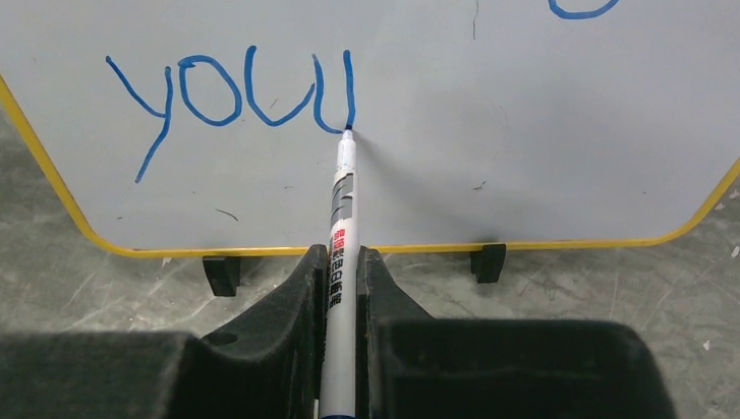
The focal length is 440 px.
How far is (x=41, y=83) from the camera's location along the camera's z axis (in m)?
0.177

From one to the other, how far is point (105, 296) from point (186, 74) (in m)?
0.172

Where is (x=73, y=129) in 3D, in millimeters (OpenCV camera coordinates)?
(-132, -35, 193)

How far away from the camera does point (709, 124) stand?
0.684 ft

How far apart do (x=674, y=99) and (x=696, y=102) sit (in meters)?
0.012

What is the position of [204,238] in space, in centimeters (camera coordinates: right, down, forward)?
(-9.3, 1.6, 24.5)

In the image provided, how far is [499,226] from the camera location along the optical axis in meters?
0.251

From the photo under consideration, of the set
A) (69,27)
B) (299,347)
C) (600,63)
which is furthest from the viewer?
(600,63)

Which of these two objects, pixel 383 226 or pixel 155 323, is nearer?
pixel 383 226

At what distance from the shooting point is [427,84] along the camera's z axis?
18.7 cm

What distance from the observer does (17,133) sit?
0.933ft

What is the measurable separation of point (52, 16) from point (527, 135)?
20.1 centimetres

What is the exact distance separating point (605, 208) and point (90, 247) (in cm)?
31.2

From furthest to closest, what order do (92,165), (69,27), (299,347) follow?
(92,165), (69,27), (299,347)

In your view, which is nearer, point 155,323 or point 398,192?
point 398,192

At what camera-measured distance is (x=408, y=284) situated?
28.2 centimetres

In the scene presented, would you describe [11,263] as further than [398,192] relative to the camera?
Yes

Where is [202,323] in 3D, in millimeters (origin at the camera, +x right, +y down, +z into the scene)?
(-105, 72, 275)

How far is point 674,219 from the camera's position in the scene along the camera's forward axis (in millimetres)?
254

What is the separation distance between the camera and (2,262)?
0.898 feet

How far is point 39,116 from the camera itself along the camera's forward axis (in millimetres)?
187

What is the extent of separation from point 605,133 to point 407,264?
13.6cm

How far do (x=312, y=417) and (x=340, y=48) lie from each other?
0.134 m
